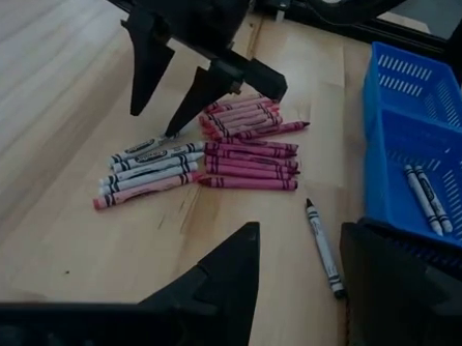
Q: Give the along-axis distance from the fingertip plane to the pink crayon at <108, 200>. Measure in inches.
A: Roughly 5.6 in.
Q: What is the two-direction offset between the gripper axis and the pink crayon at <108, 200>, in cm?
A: The gripper should go 13.8 cm to the left and 4.7 cm down.
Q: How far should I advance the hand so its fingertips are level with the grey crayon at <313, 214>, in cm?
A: About 17.1 cm, forward only.
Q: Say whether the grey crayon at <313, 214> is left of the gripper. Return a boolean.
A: false
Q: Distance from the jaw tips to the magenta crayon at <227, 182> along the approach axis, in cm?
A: 18.2 cm forward.
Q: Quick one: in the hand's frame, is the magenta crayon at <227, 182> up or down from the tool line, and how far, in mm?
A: Move the gripper 47 mm down.
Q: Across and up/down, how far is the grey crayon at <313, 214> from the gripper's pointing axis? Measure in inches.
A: Aligning the claw with the grey crayon at <313, 214> in the gripper's own frame takes 1.0 in to the right and 2.9 in down.
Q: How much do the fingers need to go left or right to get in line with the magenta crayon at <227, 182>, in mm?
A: Approximately 51 mm to the left.
